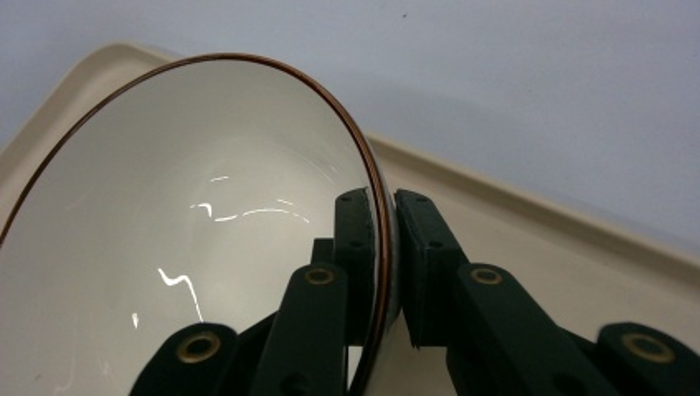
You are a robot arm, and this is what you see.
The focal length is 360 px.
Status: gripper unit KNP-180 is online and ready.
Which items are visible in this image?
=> A bowl, a beige tray, a dark gripper and a pale surface are visible.
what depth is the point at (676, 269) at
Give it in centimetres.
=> 10.4 centimeters
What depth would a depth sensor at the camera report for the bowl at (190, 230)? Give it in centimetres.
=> 11.7 centimeters
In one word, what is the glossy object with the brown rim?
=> Bowl
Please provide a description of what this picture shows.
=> A dark two-fingered gripper grasps the edge of a glossy white bowl with a brown rim, above a beige tray on a pale surface.
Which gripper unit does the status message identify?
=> Unit KNP-180
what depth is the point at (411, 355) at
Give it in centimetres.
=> 12.0 centimeters
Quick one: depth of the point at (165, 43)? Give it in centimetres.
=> 22.8 centimeters
